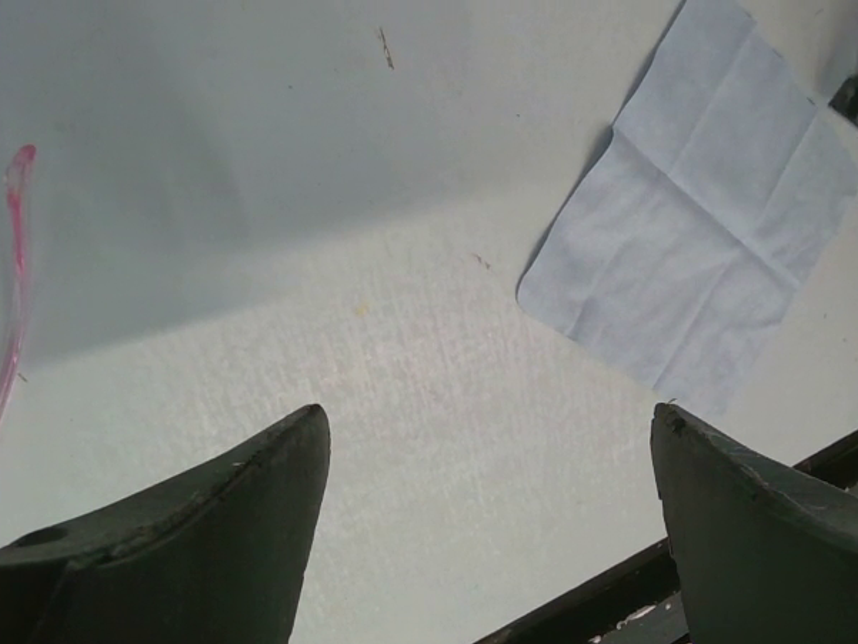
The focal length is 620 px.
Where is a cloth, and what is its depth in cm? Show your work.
Position in the image: (700, 214)
Edges: (613, 362), (787, 71)
Size in the image = √((787 − 613)² + (362 − 71)²) = 339 px
True size ≈ 13.3 cm
Distance from the camera = focal length × true size / size in the image = 620 × 13.3 / 339 = 24.3 cm
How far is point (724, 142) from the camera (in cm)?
23.6
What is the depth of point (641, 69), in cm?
20.8
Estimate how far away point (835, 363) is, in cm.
32.7
